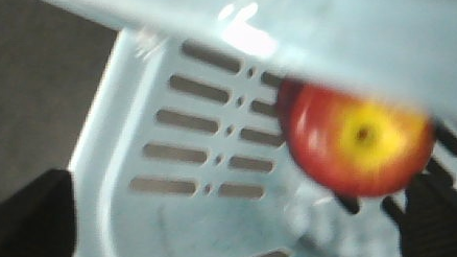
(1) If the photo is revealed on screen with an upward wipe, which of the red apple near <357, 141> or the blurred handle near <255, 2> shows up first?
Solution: the red apple
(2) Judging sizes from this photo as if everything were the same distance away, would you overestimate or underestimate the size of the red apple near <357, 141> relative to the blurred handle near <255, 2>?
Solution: underestimate
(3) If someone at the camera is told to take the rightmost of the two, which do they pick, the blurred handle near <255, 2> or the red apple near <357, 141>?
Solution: the red apple
